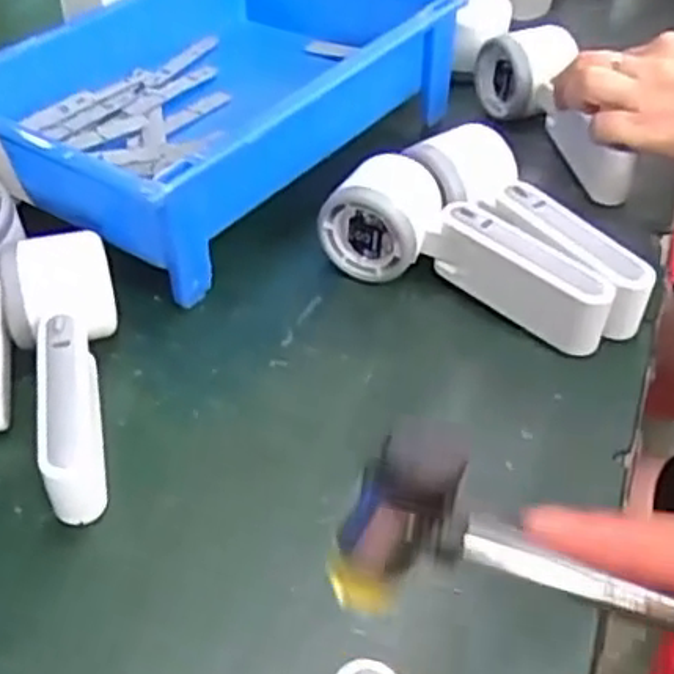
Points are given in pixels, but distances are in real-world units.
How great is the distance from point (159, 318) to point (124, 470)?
0.113 m

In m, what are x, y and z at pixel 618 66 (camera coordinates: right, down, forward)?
(0.159, -0.154, 0.527)

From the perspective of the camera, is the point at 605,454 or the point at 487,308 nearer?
the point at 605,454

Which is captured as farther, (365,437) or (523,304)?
(523,304)

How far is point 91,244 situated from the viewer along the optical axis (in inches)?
18.95

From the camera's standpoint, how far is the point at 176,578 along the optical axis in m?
0.380

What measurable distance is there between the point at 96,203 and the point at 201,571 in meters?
0.222

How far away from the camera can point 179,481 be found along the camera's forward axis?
42.0cm

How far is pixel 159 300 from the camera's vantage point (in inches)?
20.34

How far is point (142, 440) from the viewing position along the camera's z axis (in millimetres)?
435

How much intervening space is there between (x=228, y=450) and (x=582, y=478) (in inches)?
6.47

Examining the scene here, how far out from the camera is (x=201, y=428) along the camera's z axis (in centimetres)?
44.2

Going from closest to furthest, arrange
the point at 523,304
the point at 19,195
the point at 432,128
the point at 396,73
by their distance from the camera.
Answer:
the point at 523,304 < the point at 19,195 < the point at 396,73 < the point at 432,128

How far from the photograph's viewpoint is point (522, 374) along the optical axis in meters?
0.462

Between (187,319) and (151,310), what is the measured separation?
0.023m

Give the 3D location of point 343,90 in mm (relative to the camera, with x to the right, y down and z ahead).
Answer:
(3, -149, 547)

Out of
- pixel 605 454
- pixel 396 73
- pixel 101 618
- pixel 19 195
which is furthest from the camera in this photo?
pixel 396 73

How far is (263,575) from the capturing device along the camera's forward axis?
0.383 m

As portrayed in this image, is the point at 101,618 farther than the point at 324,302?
No

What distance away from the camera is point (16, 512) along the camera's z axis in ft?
1.312

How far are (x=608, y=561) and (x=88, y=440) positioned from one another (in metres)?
0.262

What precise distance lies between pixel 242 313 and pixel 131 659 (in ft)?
0.701

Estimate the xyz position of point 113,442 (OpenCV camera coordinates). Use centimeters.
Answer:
(-11.0, 5.2, 43.4)
